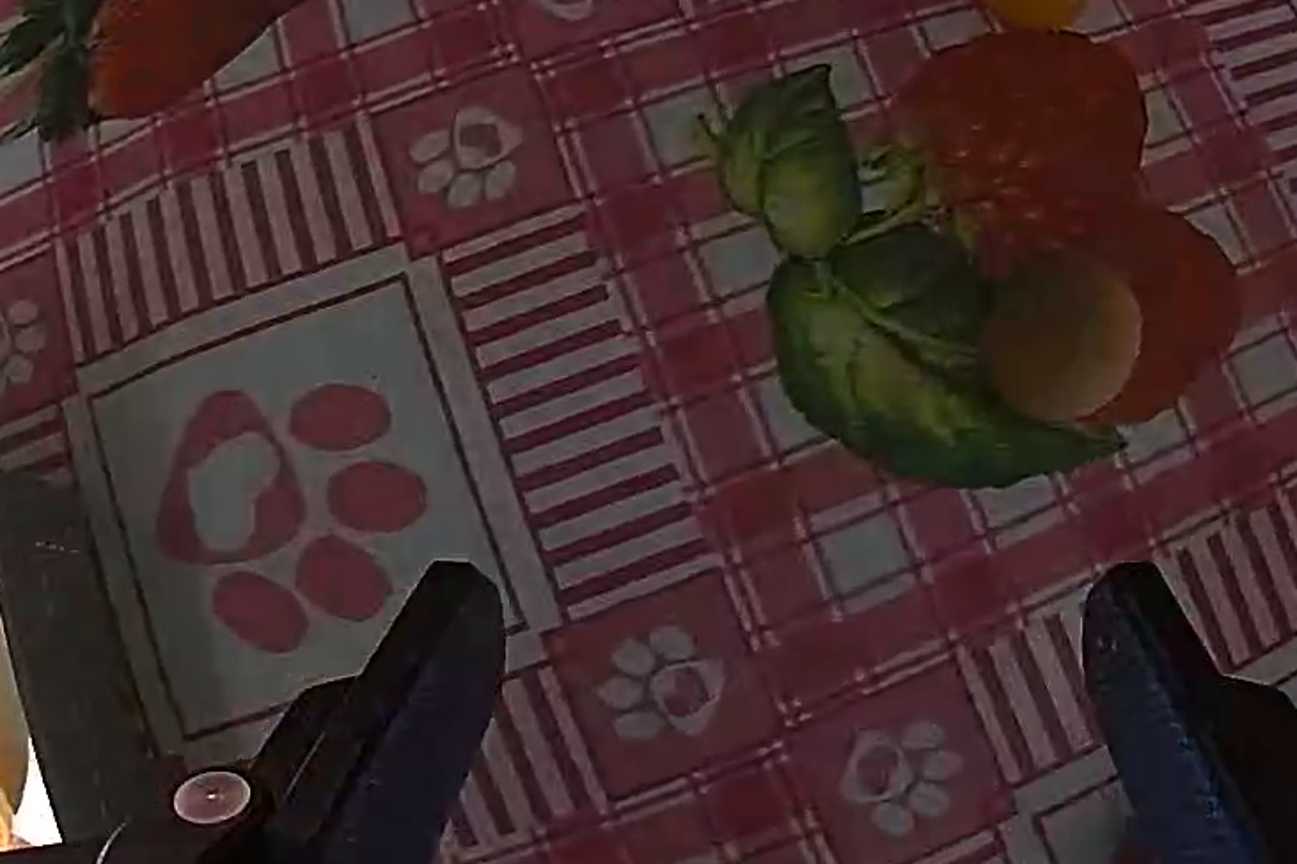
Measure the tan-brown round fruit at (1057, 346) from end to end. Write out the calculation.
Physical span ≈ 2.6 cm
Edge pixels: (1033, 417), (1089, 258)
Span in pixels = sqrt((1089 - 1033)^2 + (417 - 258)^2) = 169 px
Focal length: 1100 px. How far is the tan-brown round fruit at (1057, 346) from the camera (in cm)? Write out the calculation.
Distance from the camera = focal length * physical span / span in pixels = 1100 * 2.6 / 169 = 16.9 cm
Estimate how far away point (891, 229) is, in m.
0.185
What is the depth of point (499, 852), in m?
0.151
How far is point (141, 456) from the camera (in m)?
0.161
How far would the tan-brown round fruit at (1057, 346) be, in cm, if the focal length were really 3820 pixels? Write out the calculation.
Distance from the camera = focal length * physical span / span in pixels = 3820 * 2.6 / 169 = 58.8 cm
